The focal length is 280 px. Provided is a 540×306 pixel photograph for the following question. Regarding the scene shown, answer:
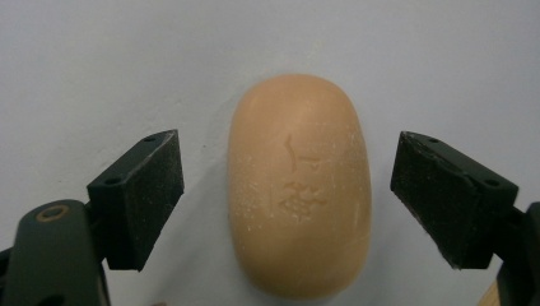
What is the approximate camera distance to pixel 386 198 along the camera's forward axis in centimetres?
13.2

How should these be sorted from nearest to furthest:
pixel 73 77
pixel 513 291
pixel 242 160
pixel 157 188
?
pixel 513 291
pixel 157 188
pixel 242 160
pixel 73 77

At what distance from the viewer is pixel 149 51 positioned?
0.466ft

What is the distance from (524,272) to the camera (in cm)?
6.1

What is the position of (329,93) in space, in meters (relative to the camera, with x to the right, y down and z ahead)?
(0.025, -0.025, 0.118)

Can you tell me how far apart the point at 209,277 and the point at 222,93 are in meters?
0.087

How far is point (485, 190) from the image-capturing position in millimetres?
66

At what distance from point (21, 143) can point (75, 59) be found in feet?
0.159

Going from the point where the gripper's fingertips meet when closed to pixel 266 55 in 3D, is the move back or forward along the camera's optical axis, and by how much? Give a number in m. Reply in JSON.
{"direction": "forward", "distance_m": 0.036}

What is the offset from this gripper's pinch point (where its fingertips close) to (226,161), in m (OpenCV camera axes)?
(-0.026, 0.009, 0.025)

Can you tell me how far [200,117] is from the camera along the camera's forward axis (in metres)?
0.136

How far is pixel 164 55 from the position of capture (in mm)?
142

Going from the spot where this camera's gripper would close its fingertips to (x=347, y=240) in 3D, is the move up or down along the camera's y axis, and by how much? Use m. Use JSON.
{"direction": "down", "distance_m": 0.038}

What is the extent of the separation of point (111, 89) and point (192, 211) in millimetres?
74

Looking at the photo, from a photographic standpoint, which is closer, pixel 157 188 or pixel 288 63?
pixel 157 188

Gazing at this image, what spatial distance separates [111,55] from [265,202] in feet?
0.365

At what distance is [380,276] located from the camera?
125 mm

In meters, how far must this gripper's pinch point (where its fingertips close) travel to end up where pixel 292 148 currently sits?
0.005

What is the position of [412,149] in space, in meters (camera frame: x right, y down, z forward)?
(0.047, -0.001, 0.092)

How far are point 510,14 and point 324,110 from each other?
0.430ft

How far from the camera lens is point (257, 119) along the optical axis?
0.116 metres

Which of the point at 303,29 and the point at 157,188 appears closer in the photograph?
the point at 157,188

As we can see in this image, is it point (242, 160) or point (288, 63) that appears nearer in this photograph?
point (242, 160)

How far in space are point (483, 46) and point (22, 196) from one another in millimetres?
244

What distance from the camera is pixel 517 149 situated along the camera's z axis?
0.138m

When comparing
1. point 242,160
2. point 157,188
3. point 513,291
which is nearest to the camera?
point 513,291

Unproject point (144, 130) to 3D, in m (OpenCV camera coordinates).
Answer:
(-0.061, -0.011, 0.134)
